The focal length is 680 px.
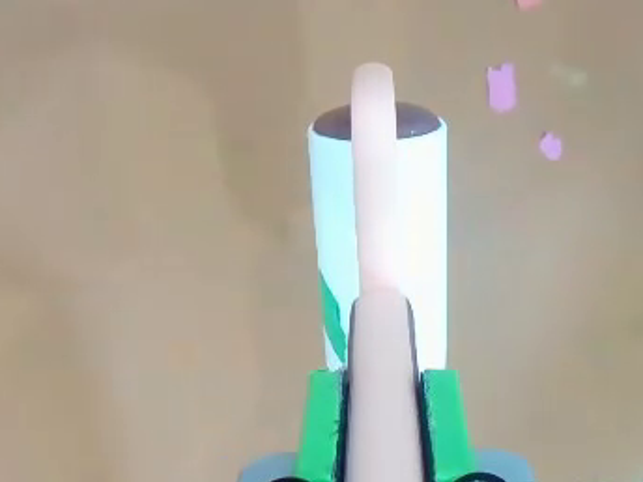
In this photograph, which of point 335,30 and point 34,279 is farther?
point 335,30

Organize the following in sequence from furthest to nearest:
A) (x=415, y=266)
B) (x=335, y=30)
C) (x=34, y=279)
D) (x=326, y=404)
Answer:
(x=335, y=30)
(x=34, y=279)
(x=415, y=266)
(x=326, y=404)

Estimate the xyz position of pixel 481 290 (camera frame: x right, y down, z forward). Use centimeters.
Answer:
(9.7, 3.0, 40.2)

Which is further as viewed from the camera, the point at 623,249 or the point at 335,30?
the point at 623,249

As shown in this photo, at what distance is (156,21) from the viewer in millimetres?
286

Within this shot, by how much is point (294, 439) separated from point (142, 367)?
10.0cm

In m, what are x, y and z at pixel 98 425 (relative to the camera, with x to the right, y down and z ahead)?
(-0.112, 0.091, 0.318)

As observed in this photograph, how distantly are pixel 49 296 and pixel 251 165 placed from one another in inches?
4.47

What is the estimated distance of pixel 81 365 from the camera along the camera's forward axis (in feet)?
1.01

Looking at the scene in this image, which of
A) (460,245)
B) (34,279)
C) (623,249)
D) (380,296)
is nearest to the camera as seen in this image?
(380,296)

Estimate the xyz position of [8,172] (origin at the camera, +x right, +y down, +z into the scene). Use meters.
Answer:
(-0.137, -0.029, 0.274)

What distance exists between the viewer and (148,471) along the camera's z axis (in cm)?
33.5

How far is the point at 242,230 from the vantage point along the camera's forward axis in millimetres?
328

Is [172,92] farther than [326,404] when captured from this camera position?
Yes

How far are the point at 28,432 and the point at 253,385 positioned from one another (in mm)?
119

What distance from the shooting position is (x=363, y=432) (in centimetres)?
12.7

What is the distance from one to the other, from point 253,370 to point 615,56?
30.5 cm

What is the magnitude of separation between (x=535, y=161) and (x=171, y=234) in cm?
22.3

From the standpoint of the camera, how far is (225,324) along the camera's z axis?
0.34m

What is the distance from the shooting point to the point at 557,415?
18.29 inches

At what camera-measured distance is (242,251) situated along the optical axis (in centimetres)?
33.0

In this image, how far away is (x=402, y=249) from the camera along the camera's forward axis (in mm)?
173

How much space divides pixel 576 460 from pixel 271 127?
363 mm
